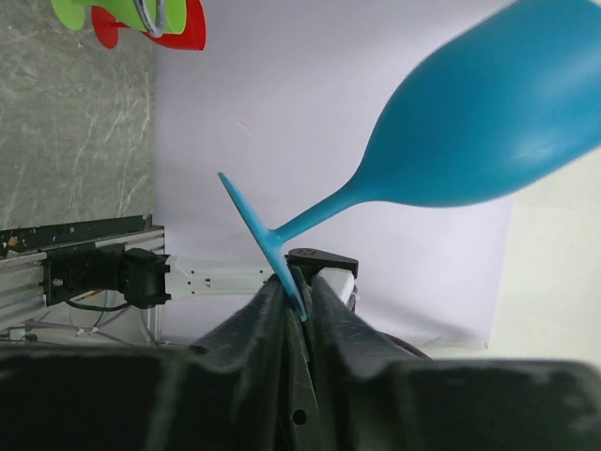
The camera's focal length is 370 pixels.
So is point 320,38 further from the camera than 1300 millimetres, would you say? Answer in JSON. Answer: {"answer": false}
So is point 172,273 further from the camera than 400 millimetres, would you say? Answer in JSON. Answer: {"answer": true}
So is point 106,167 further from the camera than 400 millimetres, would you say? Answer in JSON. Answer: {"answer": true}
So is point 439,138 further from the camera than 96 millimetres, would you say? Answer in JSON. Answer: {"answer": true}
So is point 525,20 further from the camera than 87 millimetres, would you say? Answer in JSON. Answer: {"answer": true}
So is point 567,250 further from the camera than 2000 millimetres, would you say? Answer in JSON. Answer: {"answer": false}
